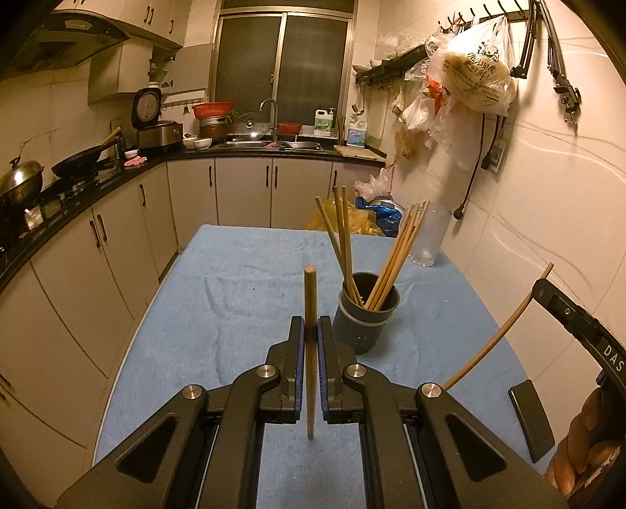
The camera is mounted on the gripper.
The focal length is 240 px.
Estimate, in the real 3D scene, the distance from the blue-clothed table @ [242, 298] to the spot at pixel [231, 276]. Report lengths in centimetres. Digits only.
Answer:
6.8
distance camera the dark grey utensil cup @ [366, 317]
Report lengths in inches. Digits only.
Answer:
11.7
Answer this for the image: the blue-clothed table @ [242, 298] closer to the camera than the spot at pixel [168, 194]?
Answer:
Yes.
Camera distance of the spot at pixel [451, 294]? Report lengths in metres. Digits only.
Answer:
0.490
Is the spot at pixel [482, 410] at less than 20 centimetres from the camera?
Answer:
No.
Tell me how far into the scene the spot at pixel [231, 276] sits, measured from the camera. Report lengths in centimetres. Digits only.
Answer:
46.2
